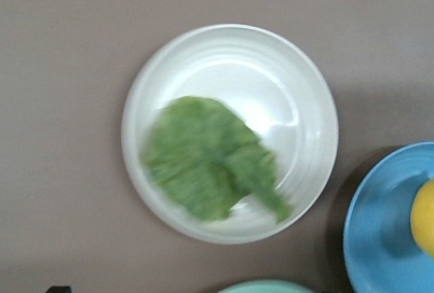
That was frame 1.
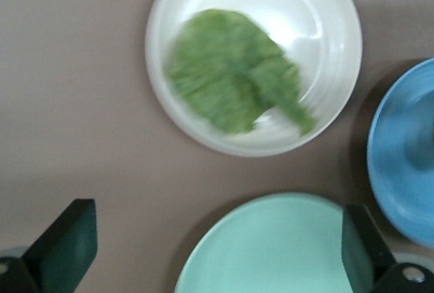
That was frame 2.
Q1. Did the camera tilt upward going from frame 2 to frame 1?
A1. yes

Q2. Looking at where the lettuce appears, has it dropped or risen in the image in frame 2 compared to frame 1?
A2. risen

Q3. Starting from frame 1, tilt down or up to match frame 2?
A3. down

